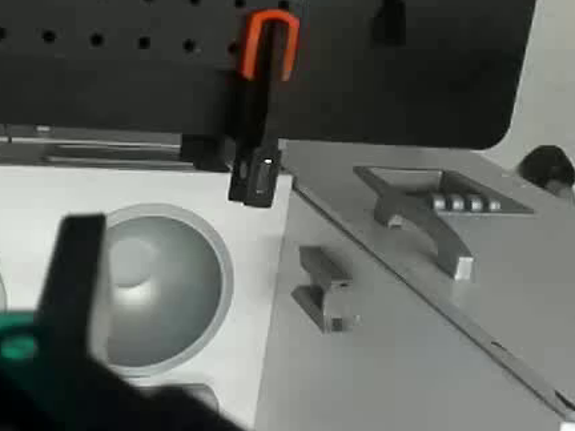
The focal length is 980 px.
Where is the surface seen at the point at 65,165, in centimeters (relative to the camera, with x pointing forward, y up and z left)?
(77.9, 4.0, 18.0)

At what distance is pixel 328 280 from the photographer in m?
0.782

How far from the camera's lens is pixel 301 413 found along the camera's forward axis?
816mm

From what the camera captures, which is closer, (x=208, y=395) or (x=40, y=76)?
(x=40, y=76)

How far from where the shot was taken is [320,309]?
767mm

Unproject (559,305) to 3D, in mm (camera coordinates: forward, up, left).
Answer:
(671, -58, -179)

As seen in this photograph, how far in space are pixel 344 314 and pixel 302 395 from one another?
0.099 metres

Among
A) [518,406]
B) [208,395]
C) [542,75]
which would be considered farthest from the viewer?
[542,75]

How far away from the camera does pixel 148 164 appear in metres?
0.800

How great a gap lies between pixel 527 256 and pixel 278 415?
25.8 cm

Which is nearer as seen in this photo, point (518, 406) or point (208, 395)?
point (518, 406)

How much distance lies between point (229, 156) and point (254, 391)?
0.247 meters

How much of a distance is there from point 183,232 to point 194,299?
6.6cm

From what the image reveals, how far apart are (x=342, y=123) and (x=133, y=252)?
0.740ft

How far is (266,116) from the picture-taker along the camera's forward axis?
69.5cm

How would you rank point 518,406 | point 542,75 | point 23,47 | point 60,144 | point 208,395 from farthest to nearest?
point 542,75 → point 208,395 → point 60,144 → point 23,47 → point 518,406

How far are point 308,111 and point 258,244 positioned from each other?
0.162 meters

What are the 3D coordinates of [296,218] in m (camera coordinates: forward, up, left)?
(0.835, -0.002, -0.006)

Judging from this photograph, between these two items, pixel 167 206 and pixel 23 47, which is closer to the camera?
pixel 23 47

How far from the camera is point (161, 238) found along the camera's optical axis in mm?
836

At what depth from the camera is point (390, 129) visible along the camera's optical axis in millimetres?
757

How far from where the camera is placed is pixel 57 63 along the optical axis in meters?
0.656

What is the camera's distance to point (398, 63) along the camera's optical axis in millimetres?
740
